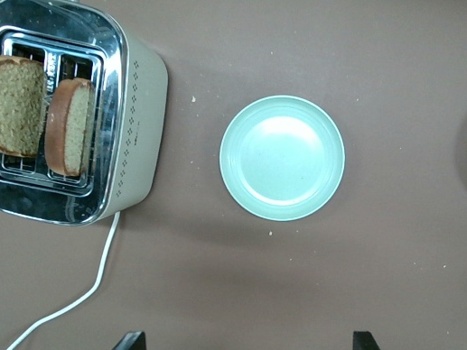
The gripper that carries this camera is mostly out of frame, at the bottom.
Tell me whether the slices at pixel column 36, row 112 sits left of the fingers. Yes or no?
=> Yes.
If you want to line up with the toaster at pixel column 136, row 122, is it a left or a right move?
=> Left, as far as I can tell.
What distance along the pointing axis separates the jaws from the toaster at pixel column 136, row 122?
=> That'd be 29 centimetres.
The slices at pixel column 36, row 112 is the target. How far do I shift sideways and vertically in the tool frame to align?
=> Shift 27 centimetres left and 15 centimetres up.
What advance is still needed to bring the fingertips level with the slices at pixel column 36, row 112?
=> 25 centimetres ahead.
